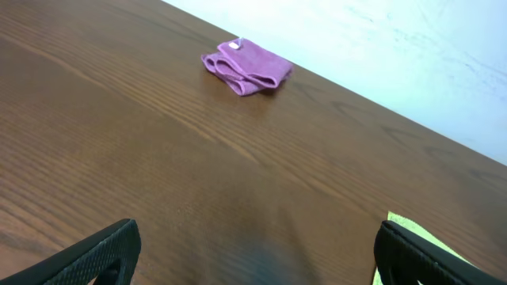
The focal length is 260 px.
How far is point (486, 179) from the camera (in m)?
0.505
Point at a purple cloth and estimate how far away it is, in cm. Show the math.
Pixel: (252, 70)
Endpoints: (216, 53), (278, 85)
Span in pixels = √((278 − 216)² + (85 − 53)²) = 70 px
Physical span ≈ 11.7 cm
Distance from the camera = focal length × physical span ÷ span in pixels = 260 × 11.7 ÷ 70 = 43.5 cm
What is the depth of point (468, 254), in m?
0.338
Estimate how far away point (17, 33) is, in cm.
35.7
